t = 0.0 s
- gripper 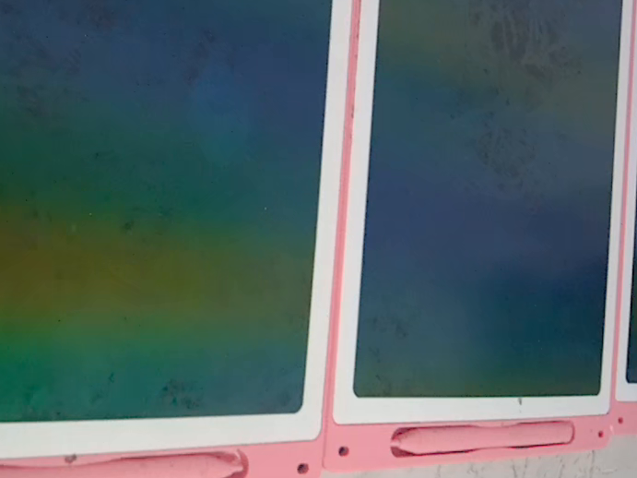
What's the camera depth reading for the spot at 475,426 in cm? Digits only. 27.8
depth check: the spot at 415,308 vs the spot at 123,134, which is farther spot at 415,308
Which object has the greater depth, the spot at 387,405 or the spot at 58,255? spot at 387,405
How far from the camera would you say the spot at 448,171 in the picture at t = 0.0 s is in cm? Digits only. 26.9
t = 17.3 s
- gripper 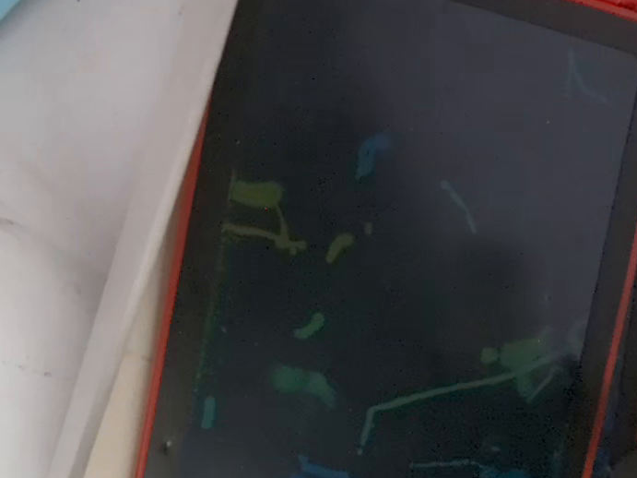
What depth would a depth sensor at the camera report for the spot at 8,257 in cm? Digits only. 15.8
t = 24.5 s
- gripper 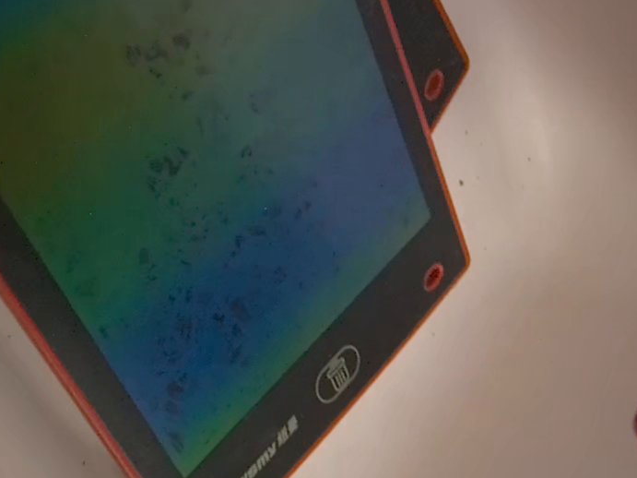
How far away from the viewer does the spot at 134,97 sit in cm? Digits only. 14.0
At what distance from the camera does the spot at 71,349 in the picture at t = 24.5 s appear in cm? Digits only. 14.0
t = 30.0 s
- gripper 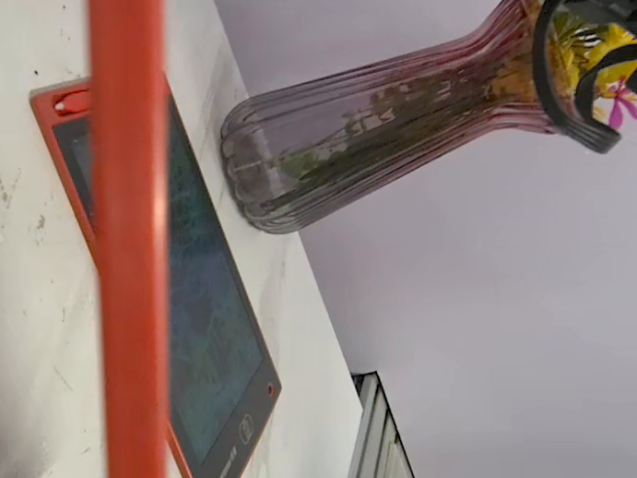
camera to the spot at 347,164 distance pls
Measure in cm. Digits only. 46.6
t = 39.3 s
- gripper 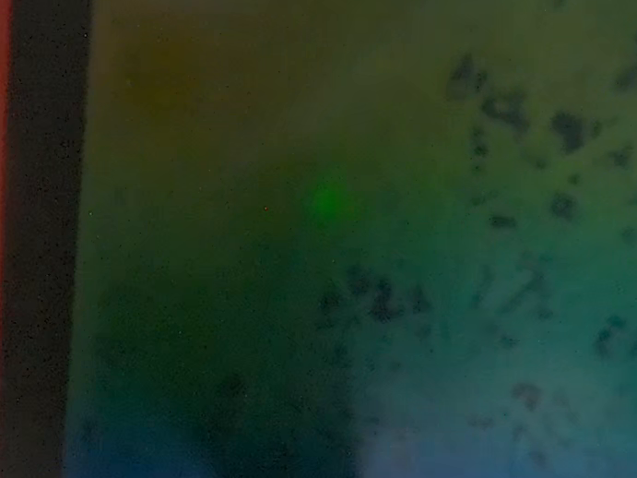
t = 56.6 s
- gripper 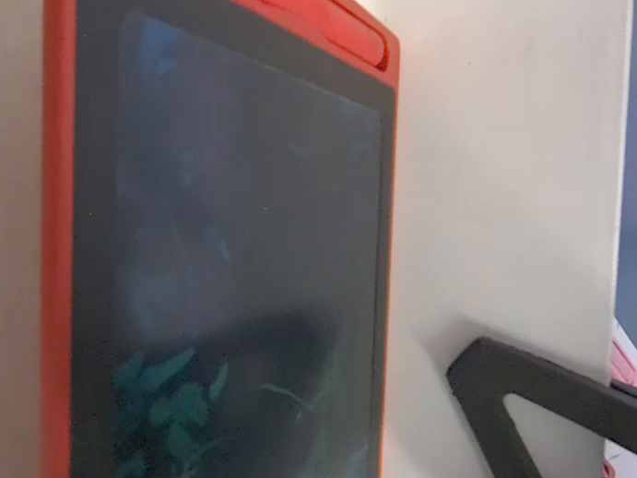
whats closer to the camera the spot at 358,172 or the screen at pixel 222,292 screen at pixel 222,292
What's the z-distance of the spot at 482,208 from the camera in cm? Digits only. 20.1
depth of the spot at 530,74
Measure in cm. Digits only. 19.1
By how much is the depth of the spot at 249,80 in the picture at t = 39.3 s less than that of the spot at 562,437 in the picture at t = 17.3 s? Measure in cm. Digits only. 13.8
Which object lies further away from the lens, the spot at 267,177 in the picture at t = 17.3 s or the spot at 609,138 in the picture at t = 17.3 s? spot at 609,138 in the picture at t = 17.3 s
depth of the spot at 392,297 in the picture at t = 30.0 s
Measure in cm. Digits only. 67.6
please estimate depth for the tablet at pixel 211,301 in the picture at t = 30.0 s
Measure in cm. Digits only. 38.4
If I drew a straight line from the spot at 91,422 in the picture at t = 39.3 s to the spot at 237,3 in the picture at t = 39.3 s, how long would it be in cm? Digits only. 5.7
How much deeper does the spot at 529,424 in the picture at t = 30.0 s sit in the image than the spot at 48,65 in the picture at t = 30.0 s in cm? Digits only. 41.0
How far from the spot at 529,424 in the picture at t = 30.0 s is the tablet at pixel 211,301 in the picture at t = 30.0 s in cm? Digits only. 43.8
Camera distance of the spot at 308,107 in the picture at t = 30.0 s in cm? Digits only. 46.9
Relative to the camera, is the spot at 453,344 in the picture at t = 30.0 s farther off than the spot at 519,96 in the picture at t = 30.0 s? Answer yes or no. yes
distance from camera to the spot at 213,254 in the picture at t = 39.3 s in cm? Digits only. 8.4
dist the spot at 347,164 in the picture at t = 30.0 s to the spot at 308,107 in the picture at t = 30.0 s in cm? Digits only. 4.9
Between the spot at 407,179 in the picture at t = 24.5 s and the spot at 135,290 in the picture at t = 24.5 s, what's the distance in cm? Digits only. 10.2
